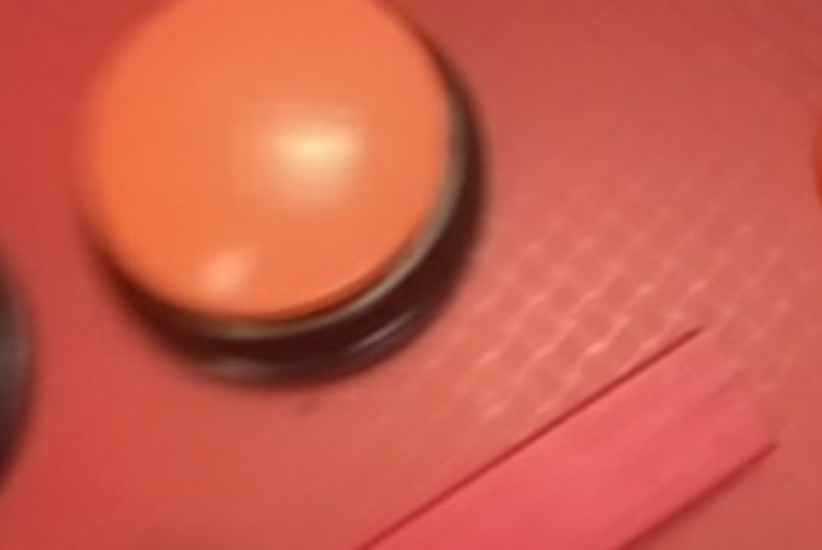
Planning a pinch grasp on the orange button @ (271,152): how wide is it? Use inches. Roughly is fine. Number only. 3
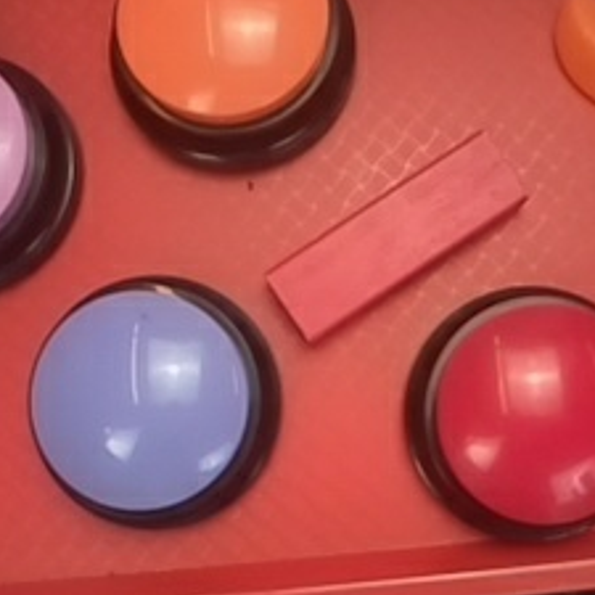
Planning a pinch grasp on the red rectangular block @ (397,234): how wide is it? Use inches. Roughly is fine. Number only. 1
